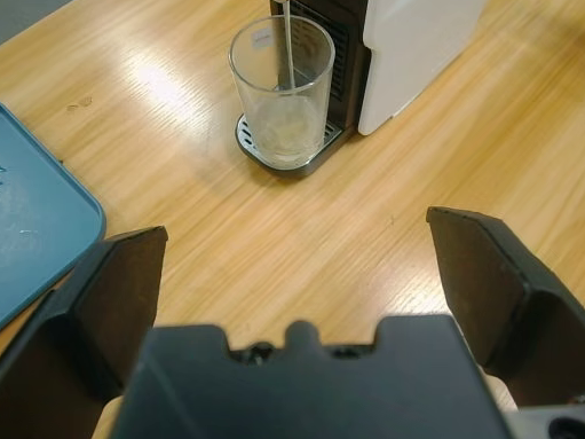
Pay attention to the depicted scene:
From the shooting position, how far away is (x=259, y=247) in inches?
11.58

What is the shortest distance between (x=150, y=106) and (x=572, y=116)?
0.43m

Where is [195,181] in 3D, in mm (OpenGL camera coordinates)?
(-92, 35, -327)

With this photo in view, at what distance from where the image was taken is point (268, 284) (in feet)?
0.91

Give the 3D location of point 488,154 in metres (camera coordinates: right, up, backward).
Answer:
(0.187, 0.062, -0.332)

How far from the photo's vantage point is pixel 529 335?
74 mm

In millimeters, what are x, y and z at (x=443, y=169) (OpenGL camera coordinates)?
(142, 47, -326)

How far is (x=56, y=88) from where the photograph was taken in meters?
0.39

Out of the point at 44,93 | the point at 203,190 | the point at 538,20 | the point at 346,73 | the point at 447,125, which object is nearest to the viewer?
the point at 346,73

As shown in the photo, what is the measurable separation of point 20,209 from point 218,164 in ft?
0.61

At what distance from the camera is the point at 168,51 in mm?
408

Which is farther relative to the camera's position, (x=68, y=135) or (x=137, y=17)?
(x=137, y=17)

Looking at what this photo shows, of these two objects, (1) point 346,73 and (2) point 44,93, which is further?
(2) point 44,93

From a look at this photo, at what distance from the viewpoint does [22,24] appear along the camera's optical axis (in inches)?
64.19

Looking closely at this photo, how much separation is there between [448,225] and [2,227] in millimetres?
369

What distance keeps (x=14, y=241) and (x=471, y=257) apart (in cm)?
36.1

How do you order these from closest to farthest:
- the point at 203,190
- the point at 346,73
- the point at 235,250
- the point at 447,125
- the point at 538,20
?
the point at 346,73 → the point at 235,250 → the point at 203,190 → the point at 447,125 → the point at 538,20

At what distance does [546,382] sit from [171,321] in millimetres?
255

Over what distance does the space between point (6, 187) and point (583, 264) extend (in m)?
0.52

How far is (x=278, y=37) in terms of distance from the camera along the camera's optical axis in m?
0.26

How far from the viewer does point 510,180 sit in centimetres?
31.8

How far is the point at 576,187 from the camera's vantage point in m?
0.31

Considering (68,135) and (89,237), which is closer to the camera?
(89,237)
